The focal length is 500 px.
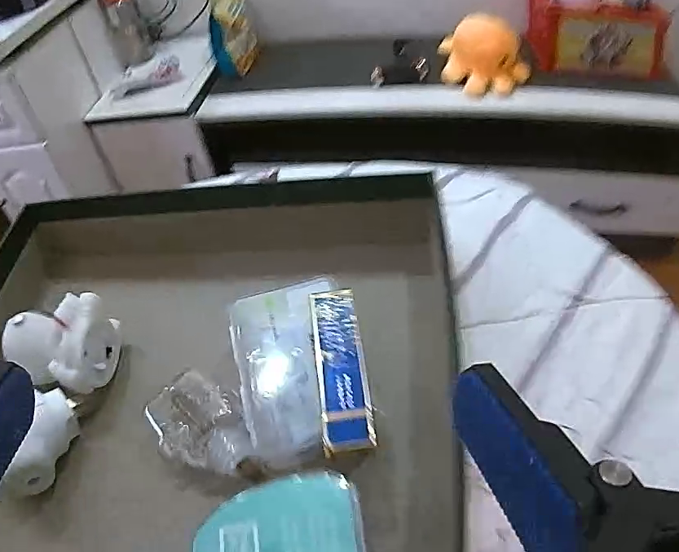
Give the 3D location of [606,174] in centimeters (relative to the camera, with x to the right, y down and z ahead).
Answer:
(60.9, -20.5, 100.3)

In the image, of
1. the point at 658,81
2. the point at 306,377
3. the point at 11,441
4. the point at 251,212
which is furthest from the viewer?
the point at 658,81

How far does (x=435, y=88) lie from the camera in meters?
1.01

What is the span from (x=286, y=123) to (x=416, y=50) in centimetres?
37.5

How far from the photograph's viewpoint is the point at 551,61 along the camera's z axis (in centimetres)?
100.3

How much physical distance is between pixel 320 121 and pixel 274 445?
2.961 ft

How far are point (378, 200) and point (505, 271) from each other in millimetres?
89

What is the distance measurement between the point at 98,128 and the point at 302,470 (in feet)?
3.75

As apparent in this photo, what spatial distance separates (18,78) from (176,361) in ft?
3.07

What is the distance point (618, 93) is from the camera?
3.111ft

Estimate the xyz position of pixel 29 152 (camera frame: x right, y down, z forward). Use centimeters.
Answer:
(-70.9, -28.1, 97.7)

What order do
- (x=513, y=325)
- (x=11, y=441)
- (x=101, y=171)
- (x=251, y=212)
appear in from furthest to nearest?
(x=101, y=171) > (x=251, y=212) > (x=513, y=325) > (x=11, y=441)

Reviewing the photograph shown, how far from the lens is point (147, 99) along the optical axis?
1.08 metres

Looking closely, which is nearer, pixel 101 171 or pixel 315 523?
pixel 315 523

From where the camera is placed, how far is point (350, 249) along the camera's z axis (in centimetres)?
31.7

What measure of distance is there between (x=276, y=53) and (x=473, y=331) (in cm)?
115.0

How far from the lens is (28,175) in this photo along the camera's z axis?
1.04 m

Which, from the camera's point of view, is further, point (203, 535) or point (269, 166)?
point (269, 166)

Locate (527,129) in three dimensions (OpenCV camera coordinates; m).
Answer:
(0.405, -0.292, 0.974)

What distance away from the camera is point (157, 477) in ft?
0.75

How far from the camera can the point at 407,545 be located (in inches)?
7.87

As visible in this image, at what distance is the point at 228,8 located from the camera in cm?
106.7

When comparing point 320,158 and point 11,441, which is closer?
point 11,441
